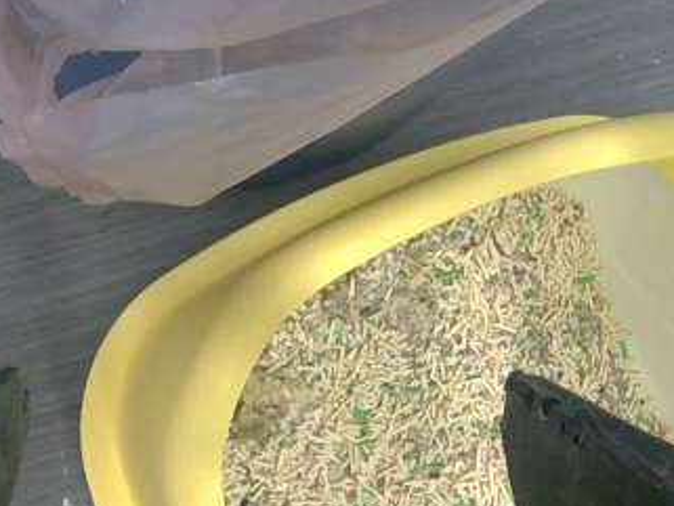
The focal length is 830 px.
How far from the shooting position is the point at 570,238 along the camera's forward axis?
1.308 ft

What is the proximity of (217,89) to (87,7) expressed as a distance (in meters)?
0.030

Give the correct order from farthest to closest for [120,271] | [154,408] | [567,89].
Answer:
[567,89] → [120,271] → [154,408]

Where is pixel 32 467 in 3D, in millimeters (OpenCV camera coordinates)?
(-132, 93, 344)

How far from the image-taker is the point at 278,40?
0.517 ft

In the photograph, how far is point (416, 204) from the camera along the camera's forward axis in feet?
0.827

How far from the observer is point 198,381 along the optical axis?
0.716 feet

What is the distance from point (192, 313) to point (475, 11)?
145 mm

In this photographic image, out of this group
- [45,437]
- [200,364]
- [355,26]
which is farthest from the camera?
[45,437]

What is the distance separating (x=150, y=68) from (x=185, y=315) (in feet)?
0.375

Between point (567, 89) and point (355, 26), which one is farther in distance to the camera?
point (567, 89)

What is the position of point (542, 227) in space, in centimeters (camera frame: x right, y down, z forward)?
(9.5, -1.1, 39.1)

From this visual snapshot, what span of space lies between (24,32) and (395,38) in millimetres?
89

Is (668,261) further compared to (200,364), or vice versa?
(668,261)

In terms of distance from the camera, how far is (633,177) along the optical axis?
366 millimetres

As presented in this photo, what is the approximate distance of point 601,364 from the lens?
41.0 centimetres

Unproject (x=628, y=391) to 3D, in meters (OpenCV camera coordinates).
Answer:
(0.143, 0.068, 0.411)

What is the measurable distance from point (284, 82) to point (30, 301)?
241mm

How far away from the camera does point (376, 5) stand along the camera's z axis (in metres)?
0.145

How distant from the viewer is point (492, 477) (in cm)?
38.2

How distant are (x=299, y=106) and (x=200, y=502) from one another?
0.115 metres

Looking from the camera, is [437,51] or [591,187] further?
[591,187]

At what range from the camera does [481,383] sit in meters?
0.377
